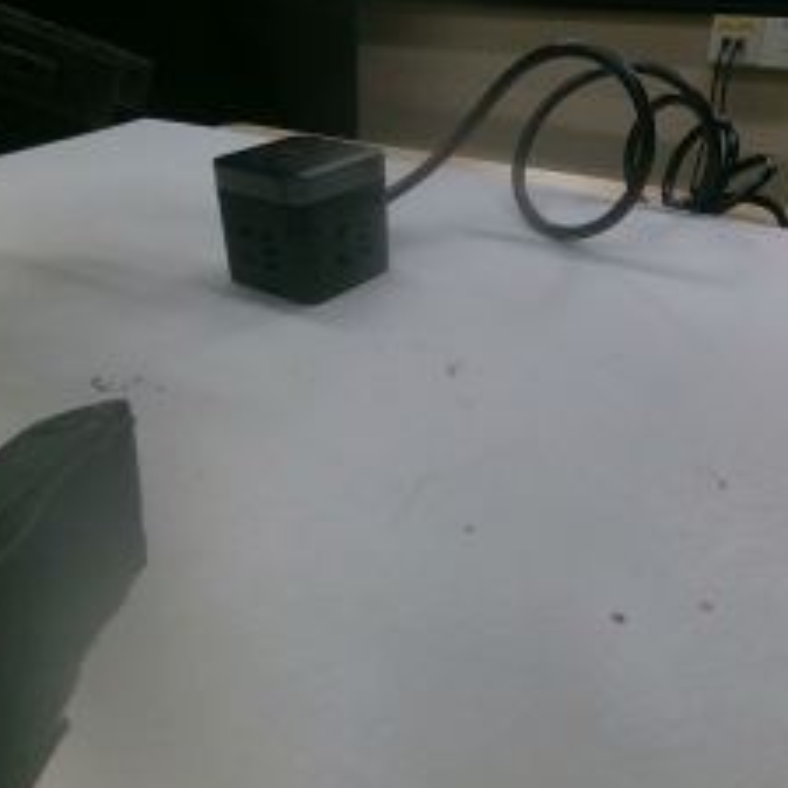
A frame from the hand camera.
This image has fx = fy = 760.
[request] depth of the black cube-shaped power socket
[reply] I'd estimate 12.2 inches.
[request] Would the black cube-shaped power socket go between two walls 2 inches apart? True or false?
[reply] False.
